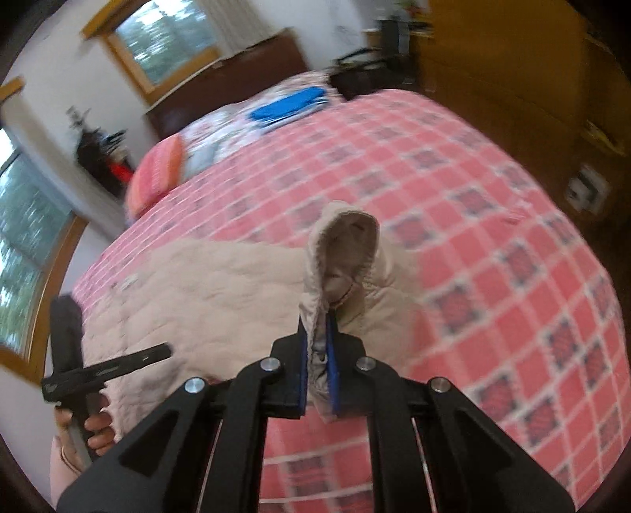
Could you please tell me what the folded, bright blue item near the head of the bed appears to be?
It appears to be a folded piece of cloth, such as a towel or garment.

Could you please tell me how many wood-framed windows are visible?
There are two wood-framed windows visible.

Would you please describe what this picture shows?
A black hand-held gripper is holding up part of a beige quilted fabric item over a bed with a checked cover, in a bedroom with wood-framed windows.

distance from the point at (264, 154) to the pink plaid bedspread @ (493, 221)?
16.6 inches

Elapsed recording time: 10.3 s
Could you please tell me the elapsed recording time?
10.3 s

From the camera's point of view, is the point at (349, 150) or the point at (249, 296) farther away?
the point at (349, 150)

